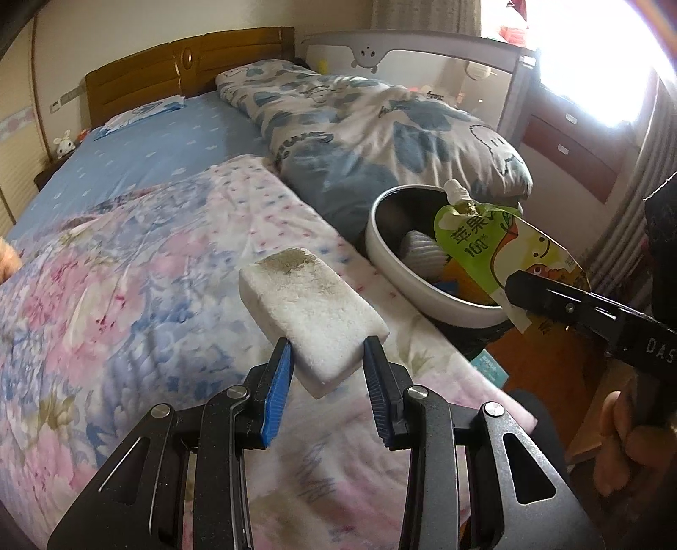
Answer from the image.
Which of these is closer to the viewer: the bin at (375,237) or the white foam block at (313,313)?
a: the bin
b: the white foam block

b: the white foam block

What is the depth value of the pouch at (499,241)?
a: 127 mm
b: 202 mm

a: 127 mm

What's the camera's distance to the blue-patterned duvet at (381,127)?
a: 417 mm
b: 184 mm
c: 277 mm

a: 417 mm

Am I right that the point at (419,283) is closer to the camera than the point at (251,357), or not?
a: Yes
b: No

b: No

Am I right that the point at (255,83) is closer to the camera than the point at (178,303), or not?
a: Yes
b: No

b: No

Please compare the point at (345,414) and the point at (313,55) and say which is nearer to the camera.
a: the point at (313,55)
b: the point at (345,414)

b: the point at (345,414)

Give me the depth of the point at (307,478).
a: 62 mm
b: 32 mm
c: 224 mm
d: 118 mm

d: 118 mm

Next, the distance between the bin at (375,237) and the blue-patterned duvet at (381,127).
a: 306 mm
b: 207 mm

a: 306 mm

